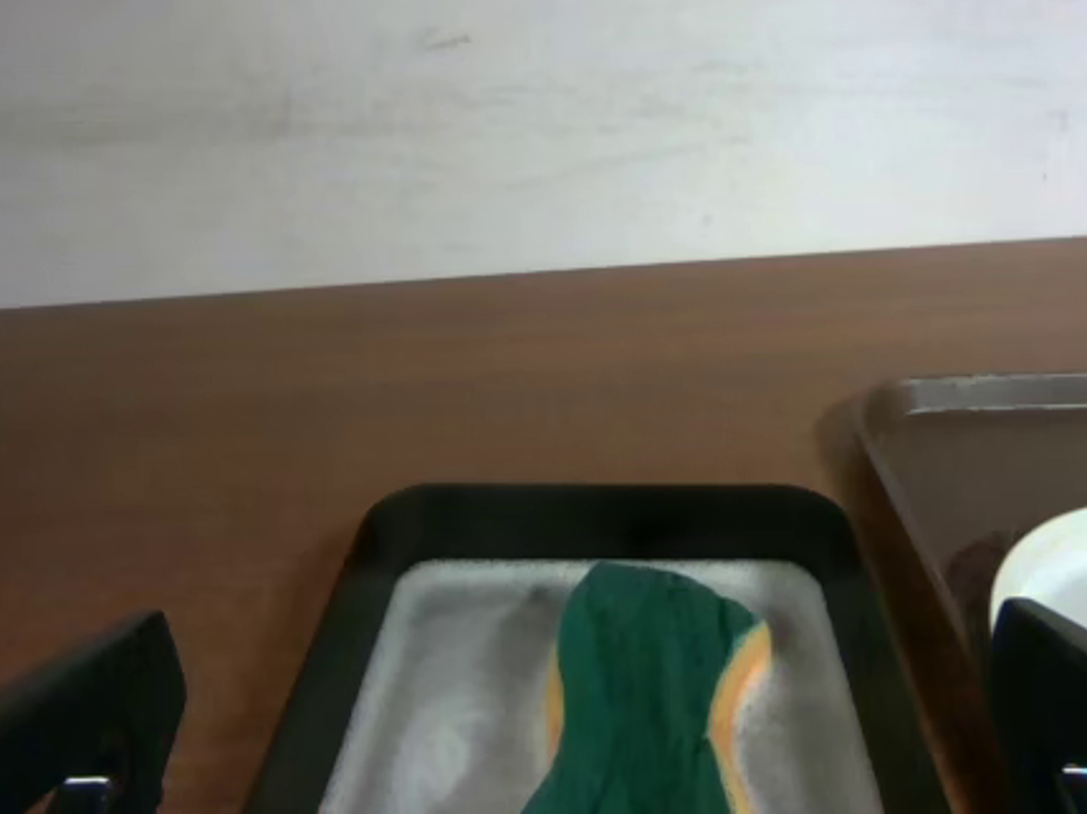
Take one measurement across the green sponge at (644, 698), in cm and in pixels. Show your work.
True size ≈ 6.0 cm
Opposite edges: (549, 685), (737, 711)
Apparent size = √((737 - 549)² + (711 - 685)²) = 190 px
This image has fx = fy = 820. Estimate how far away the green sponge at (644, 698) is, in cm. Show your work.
Depth = focal length · true size / apparent size = 820 · 6.0 / 190 = 25.9 cm
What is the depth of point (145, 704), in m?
0.088
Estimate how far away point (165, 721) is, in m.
0.093
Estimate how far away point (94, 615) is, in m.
0.333
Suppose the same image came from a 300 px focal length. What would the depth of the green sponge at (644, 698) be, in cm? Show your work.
Depth = focal length · true size / apparent size = 300 · 6.0 / 190 = 9.5 cm
